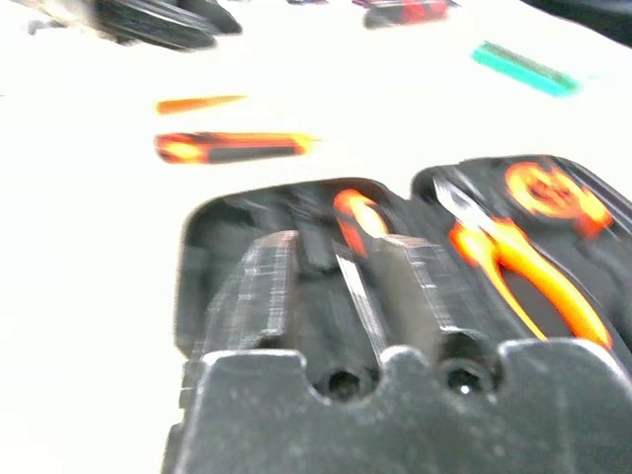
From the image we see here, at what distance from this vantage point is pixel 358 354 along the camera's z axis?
0.181m

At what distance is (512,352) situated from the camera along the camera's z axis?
2.06 inches

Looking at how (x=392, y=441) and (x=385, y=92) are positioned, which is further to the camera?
(x=385, y=92)

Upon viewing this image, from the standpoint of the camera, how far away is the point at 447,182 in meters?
0.260

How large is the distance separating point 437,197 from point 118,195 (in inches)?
8.77

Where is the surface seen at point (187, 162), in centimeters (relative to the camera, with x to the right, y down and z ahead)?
(-9.7, -5.7, 30.3)

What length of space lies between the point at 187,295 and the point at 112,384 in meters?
0.053

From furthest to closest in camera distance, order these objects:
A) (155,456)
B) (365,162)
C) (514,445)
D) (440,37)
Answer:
(440,37) → (365,162) → (155,456) → (514,445)

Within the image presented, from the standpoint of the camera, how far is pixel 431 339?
65mm

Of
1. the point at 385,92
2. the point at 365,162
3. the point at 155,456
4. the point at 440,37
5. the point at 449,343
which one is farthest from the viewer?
the point at 440,37

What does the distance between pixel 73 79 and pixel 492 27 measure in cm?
53.7

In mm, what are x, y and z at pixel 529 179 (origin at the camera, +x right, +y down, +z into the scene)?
(142, -37, 255)

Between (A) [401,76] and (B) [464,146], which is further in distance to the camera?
(A) [401,76]

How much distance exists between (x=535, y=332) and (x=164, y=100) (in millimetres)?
365

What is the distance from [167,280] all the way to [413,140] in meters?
0.226

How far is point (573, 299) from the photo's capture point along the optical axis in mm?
191

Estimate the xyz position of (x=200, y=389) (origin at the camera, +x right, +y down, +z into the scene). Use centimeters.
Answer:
(-1.4, 2.0, 5.0)

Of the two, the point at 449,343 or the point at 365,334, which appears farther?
the point at 365,334

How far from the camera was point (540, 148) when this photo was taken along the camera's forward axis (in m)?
0.327

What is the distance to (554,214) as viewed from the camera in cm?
23.1

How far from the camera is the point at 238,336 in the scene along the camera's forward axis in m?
0.061

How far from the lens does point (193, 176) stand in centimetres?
29.8

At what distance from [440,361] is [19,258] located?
0.874 feet
